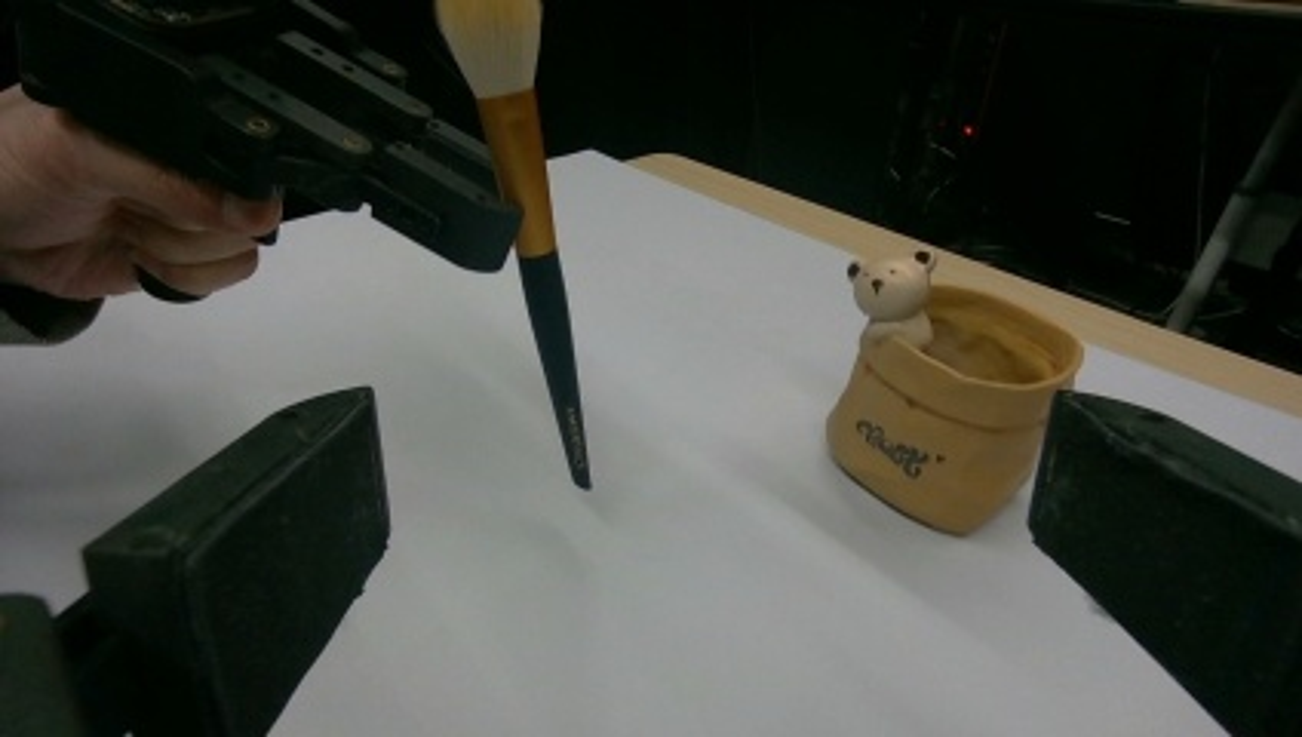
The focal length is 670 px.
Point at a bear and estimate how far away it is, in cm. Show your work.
Position in the image: (892, 280)
Opposite edges: (855, 299), (925, 299)
Size in the image = 925 - 855 = 70 px
Physical size ≈ 2.5 cm
Depth = focal length · physical size / size in the image = 670 · 2.5 / 70 = 23.9 cm
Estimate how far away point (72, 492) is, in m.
0.296
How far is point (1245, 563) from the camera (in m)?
0.062
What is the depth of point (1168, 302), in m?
1.639
